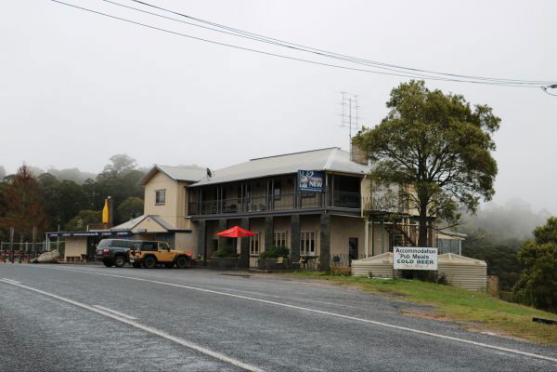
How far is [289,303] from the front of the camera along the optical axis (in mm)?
14320

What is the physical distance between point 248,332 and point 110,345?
2283mm

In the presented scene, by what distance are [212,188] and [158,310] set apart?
3533 centimetres

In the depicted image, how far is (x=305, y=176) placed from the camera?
34.2m

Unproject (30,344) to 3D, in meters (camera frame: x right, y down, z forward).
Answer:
(-3.54, 2.26, 8.20)

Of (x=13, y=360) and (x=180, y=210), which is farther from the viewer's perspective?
(x=180, y=210)

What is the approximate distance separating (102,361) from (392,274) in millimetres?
22550

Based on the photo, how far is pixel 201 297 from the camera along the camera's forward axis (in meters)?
15.2

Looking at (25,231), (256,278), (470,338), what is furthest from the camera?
(25,231)

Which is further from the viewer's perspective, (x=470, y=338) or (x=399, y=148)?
(x=399, y=148)

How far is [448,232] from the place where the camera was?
48875mm

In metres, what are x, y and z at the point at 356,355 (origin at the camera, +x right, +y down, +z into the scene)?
(1.05, 2.26, 7.68)

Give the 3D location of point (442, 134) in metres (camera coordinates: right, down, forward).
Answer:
(8.30, -2.61, 29.12)

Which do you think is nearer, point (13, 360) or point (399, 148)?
point (13, 360)

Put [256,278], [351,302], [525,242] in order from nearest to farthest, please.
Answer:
[351,302] < [256,278] < [525,242]

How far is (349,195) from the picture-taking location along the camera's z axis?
37.4 metres

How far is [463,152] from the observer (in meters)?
29.0

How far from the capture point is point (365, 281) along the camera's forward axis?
1006 inches

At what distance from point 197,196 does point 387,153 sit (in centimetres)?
2101

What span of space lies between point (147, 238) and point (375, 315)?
3849 cm

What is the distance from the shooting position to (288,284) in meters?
23.6

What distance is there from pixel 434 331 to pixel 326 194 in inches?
983

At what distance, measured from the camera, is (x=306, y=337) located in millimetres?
9125
